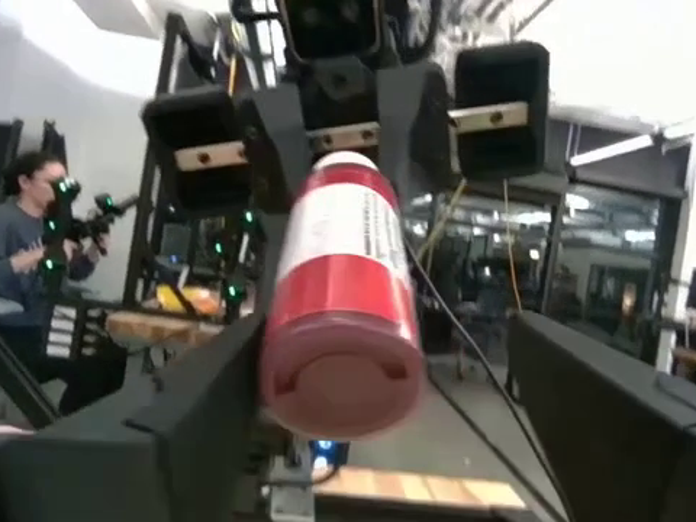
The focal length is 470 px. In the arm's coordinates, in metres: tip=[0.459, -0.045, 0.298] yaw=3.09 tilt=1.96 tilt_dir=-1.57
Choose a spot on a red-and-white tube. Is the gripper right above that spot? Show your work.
Red-and-white tube: at (344, 374)
Spot straight below the gripper: (400, 336)
Gap right in the picture ≈ -0.012 m
Gap up in the picture ≈ -0.021 m
Picture right, in the arm's axes = (cos(yaw), sin(yaw)) = (cos(3.09), sin(3.09)) = (-0.999, 0.052)
Picture up, in the arm's axes = (-sin(yaw), cos(yaw)) = (-0.052, -0.999)
Move = gap right · picture right + gap up · picture up = -0.012 · (-0.999, 0.052) + (-0.021) · (-0.052, -0.999) = (0.013, 0.020) m
Target = tip + move = (0.459, -0.045) + (0.013, 0.020) = (0.472, -0.025) m
Distance to move = √(0.013² + 0.020²) = 0.024 m
Lined up (within 0.02 m)? 0.024 ≥ 0.02, so no
